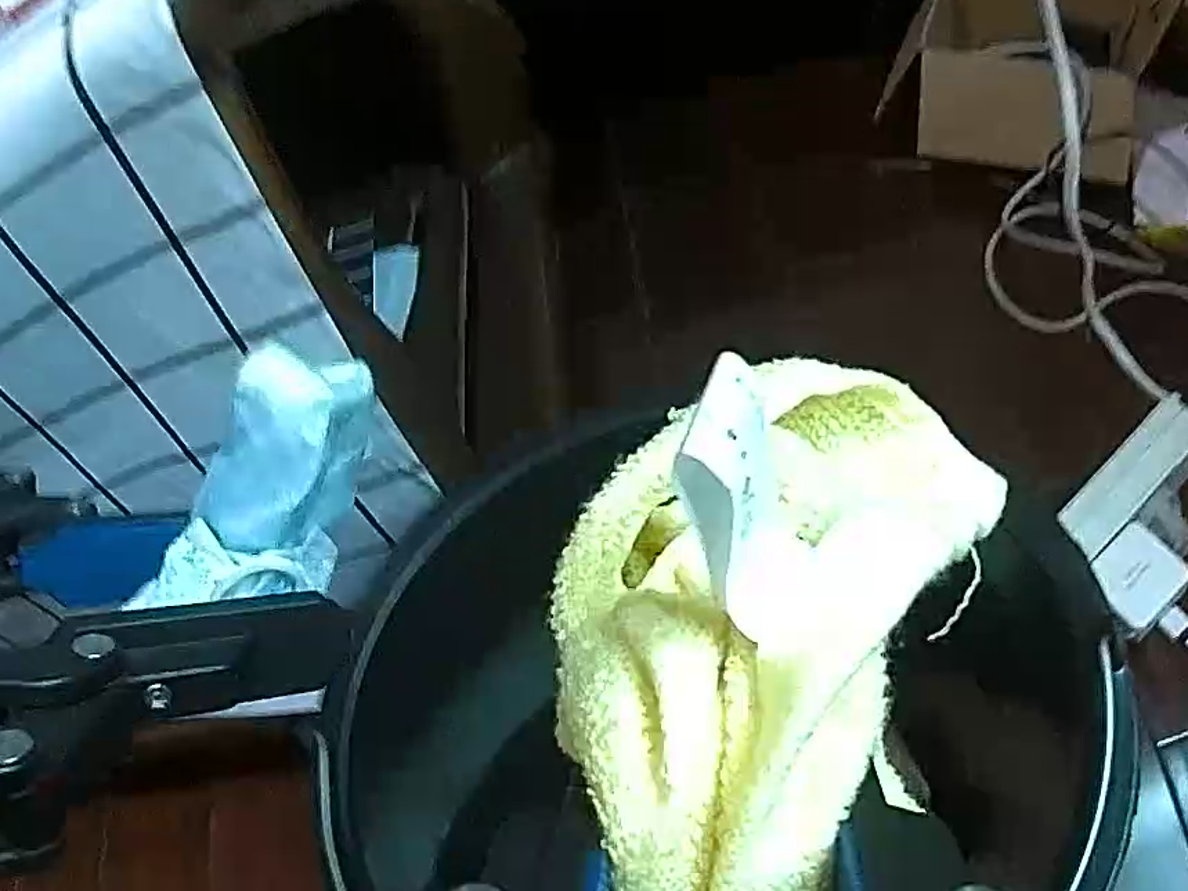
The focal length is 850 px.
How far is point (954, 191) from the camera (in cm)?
69.9
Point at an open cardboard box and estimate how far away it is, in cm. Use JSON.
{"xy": [1011, 93], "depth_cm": 63.6}
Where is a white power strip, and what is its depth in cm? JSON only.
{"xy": [1133, 479], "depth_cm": 44.2}
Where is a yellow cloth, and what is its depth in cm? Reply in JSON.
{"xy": [748, 674], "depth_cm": 9.9}
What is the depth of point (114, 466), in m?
0.246
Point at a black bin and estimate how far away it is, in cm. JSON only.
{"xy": [1108, 786], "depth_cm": 19.4}
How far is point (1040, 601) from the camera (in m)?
0.242
